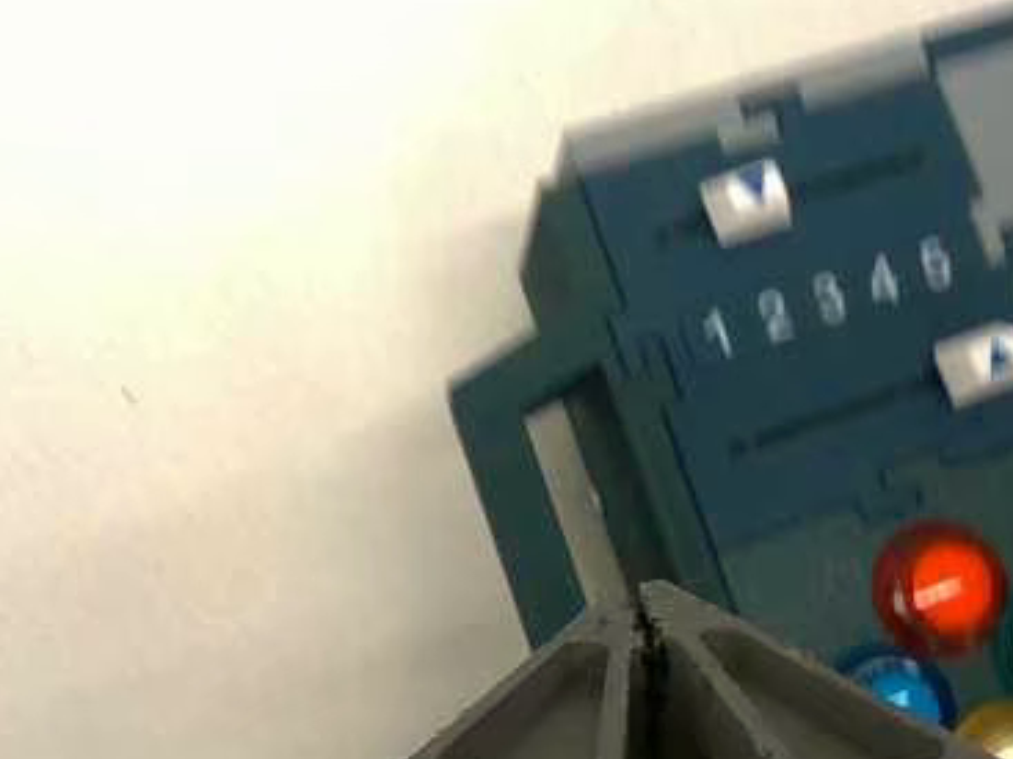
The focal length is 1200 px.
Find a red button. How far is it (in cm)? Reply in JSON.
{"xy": [939, 583], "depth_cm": 28.0}
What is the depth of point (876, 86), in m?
0.310
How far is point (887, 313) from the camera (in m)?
0.299
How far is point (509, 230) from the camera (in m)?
0.382
